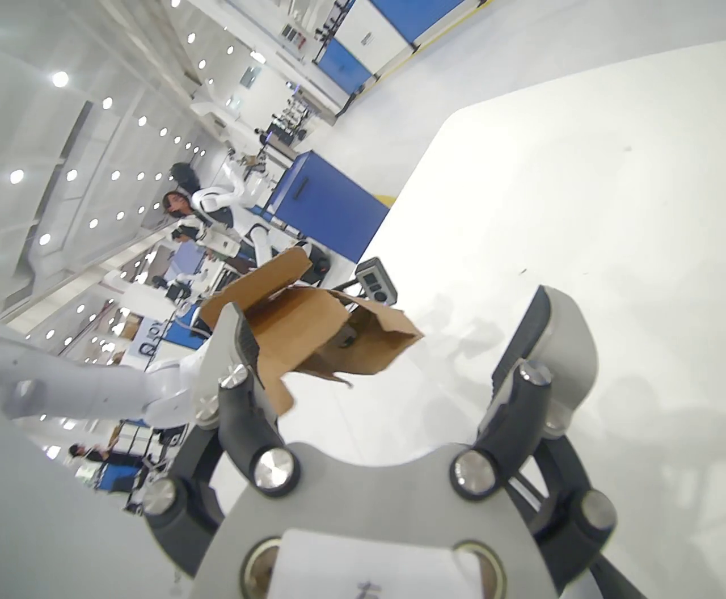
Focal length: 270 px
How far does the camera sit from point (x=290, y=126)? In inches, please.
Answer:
225.3
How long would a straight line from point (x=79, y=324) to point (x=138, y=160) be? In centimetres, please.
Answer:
346.2
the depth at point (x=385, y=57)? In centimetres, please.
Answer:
437.6
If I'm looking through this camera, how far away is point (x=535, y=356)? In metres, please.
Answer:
0.078
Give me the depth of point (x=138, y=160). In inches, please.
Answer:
208.4
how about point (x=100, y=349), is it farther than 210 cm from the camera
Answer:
yep
